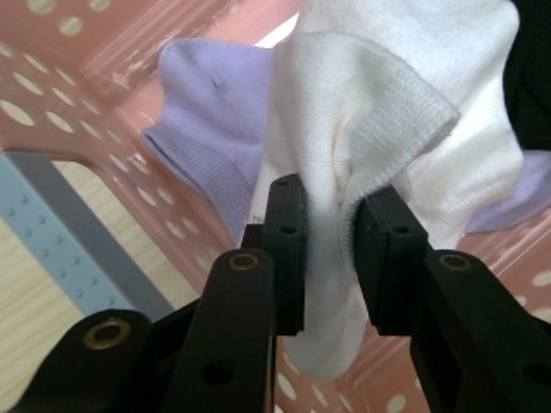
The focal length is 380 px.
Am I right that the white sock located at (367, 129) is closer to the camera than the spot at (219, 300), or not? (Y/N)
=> N.
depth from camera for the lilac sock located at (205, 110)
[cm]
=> About 15.6 cm.
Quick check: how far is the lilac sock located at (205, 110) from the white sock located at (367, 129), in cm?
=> I'd say 8.2 cm.
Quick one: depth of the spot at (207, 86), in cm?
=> 15.3 cm, roughly.
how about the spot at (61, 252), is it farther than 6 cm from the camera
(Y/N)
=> Y.
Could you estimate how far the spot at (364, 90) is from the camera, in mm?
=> I'd estimate 96 mm.
